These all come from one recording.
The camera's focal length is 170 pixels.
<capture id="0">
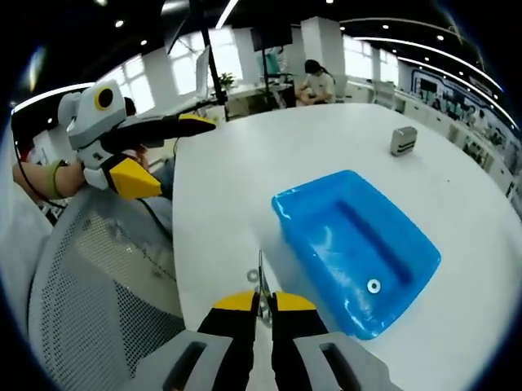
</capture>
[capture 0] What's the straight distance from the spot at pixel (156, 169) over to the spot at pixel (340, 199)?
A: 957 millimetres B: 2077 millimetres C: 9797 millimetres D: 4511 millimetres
A
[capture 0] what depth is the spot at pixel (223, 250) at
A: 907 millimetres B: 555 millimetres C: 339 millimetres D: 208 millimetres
D
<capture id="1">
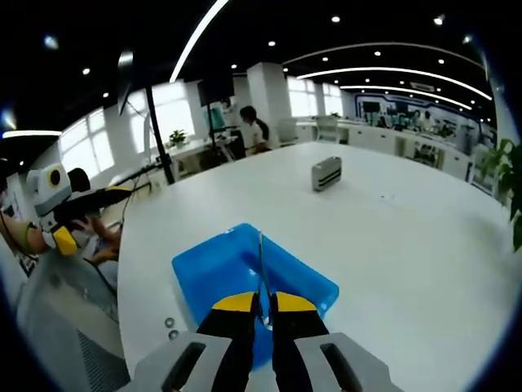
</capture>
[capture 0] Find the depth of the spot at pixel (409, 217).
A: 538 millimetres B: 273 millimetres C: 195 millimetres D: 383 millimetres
C
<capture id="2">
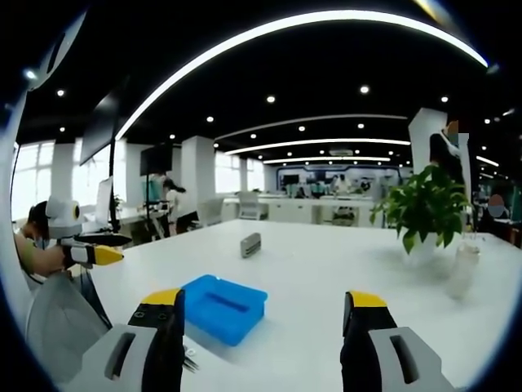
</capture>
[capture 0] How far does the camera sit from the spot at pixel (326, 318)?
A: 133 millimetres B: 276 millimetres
A
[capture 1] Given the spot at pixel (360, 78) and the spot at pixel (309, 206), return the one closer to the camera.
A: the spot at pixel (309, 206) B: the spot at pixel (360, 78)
A
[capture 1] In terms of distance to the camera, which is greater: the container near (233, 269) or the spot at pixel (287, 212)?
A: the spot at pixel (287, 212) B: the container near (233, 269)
A
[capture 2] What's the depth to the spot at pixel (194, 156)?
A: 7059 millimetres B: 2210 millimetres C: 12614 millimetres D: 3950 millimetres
D
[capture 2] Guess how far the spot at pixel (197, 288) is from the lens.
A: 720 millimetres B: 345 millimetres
B
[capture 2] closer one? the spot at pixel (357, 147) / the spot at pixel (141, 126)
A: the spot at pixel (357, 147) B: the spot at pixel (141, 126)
B
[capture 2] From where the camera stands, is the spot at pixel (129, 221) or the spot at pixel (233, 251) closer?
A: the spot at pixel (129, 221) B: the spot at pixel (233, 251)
B
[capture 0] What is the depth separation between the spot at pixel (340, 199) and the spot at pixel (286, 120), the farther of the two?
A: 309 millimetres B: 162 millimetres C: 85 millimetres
A
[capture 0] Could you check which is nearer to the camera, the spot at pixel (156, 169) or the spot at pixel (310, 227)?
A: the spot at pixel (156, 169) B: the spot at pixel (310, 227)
B
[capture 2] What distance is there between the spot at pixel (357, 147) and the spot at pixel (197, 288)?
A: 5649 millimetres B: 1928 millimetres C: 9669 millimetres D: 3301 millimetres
A
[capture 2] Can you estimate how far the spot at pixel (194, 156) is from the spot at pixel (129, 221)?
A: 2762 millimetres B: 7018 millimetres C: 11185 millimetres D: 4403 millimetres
A
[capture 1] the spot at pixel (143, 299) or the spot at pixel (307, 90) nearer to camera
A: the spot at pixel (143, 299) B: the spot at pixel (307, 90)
A
